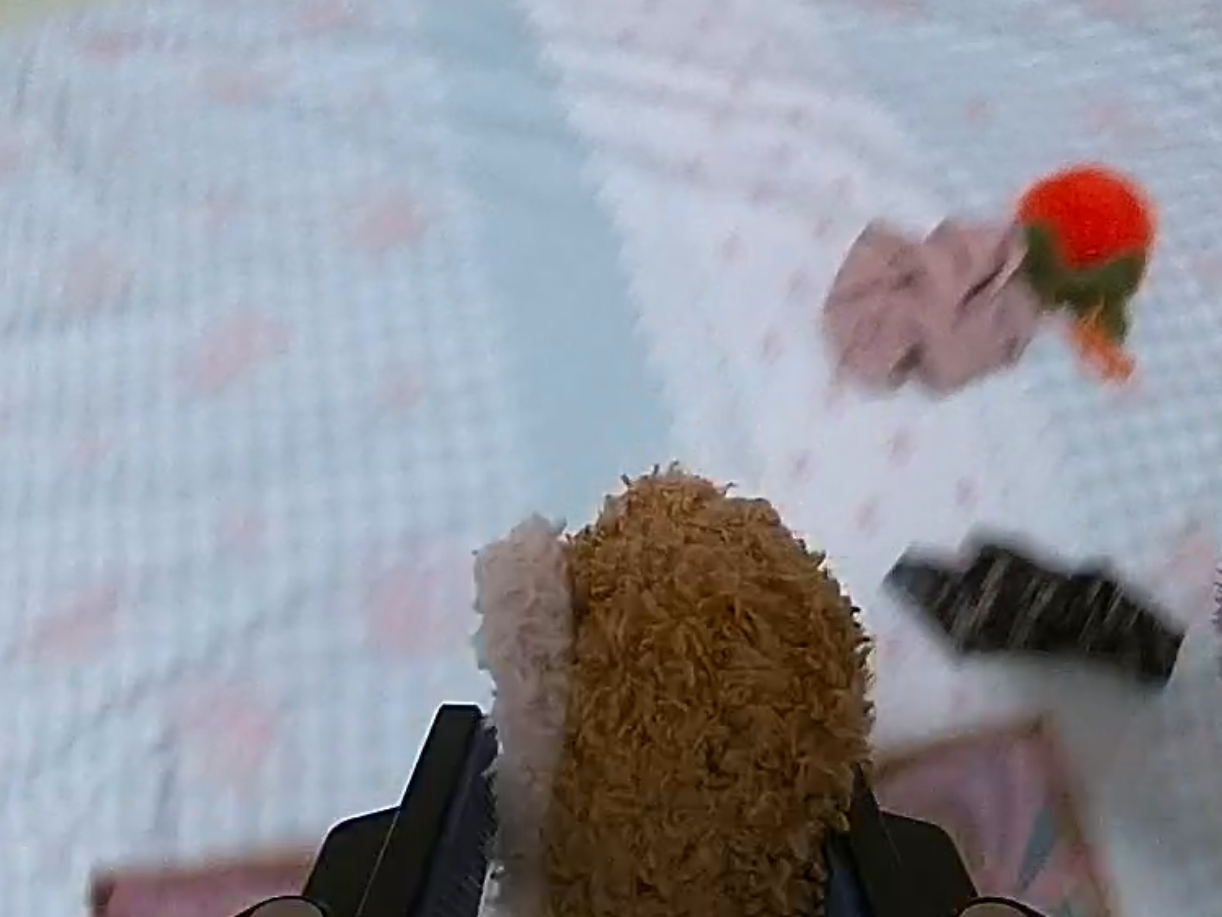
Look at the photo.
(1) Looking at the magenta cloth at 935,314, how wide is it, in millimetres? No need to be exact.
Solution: 78 millimeters wide.
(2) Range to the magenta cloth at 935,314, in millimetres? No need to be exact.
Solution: It's 470 millimeters away.
